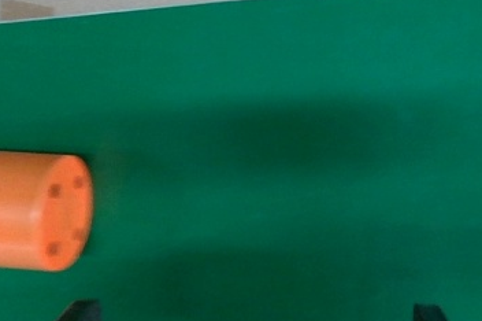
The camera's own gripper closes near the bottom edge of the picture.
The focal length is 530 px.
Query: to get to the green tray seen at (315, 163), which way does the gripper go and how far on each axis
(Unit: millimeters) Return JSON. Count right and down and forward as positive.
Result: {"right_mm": 19, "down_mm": -37, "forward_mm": 58}
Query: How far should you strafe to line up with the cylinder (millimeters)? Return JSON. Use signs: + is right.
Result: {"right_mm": -91}
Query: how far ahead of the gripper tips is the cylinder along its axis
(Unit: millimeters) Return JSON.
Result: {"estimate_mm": 29}
